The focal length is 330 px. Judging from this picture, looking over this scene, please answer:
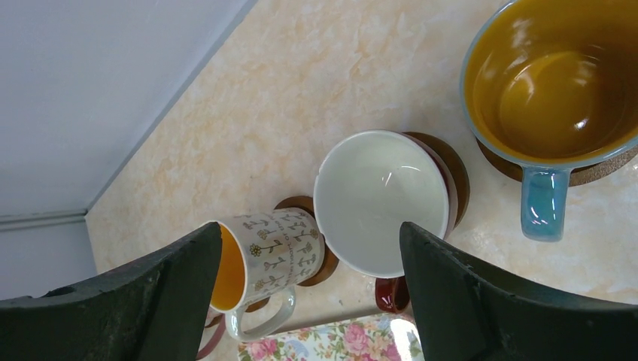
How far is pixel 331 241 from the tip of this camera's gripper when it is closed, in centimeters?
12.8

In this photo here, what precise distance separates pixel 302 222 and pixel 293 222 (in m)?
0.013

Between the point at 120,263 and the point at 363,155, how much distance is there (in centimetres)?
71.2

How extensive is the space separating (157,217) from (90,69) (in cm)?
28.0

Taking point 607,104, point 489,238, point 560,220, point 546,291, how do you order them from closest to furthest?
point 546,291, point 560,220, point 607,104, point 489,238

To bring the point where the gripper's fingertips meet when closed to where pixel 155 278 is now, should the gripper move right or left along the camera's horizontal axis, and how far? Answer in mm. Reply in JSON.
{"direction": "left", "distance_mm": 39}

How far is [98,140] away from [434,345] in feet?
2.385

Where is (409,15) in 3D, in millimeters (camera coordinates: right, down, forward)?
(88, -162, 313)

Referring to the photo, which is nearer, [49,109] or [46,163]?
[49,109]

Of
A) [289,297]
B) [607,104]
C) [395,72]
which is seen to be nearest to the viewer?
[607,104]

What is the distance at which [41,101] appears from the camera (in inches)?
19.89

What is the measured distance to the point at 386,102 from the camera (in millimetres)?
332

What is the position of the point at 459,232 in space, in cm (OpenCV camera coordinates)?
(12.7, 4.6, 29.4)

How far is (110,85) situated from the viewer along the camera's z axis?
525 millimetres

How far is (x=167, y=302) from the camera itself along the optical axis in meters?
0.092

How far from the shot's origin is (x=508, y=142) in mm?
251

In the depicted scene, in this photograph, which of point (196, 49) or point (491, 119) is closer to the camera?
point (491, 119)

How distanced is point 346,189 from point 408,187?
0.066 metres

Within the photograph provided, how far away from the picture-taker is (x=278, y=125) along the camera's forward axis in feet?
1.392

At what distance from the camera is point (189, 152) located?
0.551m

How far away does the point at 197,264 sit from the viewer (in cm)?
11.5

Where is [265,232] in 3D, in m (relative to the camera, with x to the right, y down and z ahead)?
(-0.052, 0.047, 0.311)

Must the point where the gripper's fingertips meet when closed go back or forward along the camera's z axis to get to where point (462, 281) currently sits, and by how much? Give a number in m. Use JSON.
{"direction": "back", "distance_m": 0.062}

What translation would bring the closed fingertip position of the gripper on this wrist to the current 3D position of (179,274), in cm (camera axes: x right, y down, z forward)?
(-3.9, 0.8, -4.8)

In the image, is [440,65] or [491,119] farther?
[440,65]

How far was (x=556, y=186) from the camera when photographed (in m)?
0.159

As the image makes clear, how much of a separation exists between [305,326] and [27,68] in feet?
1.697
